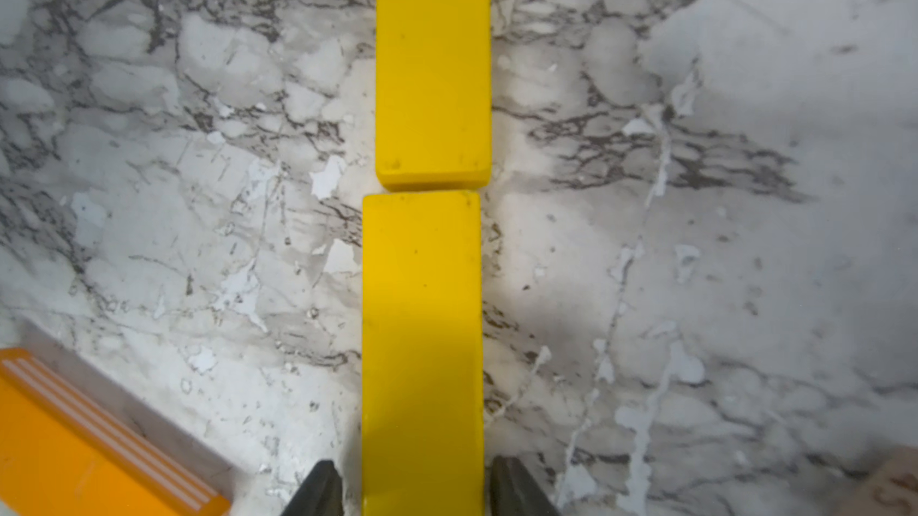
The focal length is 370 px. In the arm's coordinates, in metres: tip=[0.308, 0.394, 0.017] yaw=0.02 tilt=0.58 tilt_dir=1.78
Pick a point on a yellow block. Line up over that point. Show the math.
Yellow block: pixel (422, 238)
Spot straight below the gripper: (410, 484)
Error right in the picture ≈ 0.004 m
Error up in the picture ≈ 0.058 m
Picture right, in the arm's axes = (cos(yaw), sin(yaw)) = (cos(0.02), sin(0.02)) = (1.000, 0.020)
Picture up, in the arm's axes = (-sin(yaw), cos(yaw)) = (-0.020, 1.000)
Move = error right × picture right + error up × picture up = 0.004 × (1.000, 0.020) + 0.058 × (-0.020, 1.000) = (0.003, 0.058) m
New position = tip + move = (0.308, 0.394) + (0.003, 0.058) = (0.311, 0.452) m
Distance to move = √(0.003² + 0.058²) = 0.058 m
Lined up before moving (within 0.02 m)? 0.058 ≥ 0.02, so no
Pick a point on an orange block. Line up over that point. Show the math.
Orange block: pixel (116, 503)
Spot straight below the gripper: (410, 484)
Error right in the picture ≈ -0.079 m
Error up in the picture ≈ -0.007 m
Picture right, in the arm's axes = (cos(yaw), sin(yaw)) = (cos(0.02), sin(0.02)) = (1.000, 0.020)
Picture up, in the arm's axes = (-sin(yaw), cos(yaw)) = (-0.020, 1.000)
Move = error right × picture right + error up × picture up = -0.079 × (1.000, 0.020) + (-0.007) × (-0.020, 1.000) = (-0.079, -0.009) m
New position = tip + move = (0.308, 0.394) + (-0.079, -0.009) = (0.229, 0.385) m
Distance to move = √((-0.079)² + (-0.009)²) = 0.080 m
Lined up before moving (within 0.02 m)? 0.080 ≥ 0.02, so no
